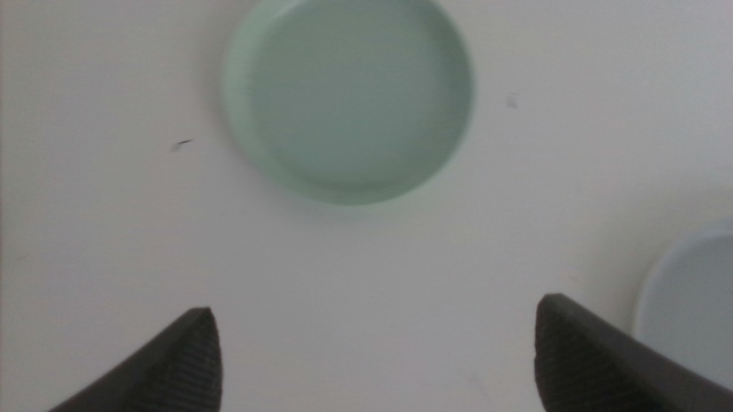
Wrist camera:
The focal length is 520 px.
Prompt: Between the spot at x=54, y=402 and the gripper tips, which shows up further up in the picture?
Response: In the picture, the gripper tips appear further up.

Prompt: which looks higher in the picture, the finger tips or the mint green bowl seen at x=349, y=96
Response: In the picture, the mint green bowl seen at x=349, y=96 appears higher than the finger tips.

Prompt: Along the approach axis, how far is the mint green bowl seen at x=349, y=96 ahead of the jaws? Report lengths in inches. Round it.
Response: 12 inches from the fingertips.

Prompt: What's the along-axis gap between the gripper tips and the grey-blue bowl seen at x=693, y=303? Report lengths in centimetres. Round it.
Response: Close to 20 centimetres.

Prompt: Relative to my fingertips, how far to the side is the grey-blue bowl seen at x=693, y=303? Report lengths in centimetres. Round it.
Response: Roughly 22 centimetres to the right for the grey-blue bowl seen at x=693, y=303.

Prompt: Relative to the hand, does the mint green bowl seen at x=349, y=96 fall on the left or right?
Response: Confirmed: left.

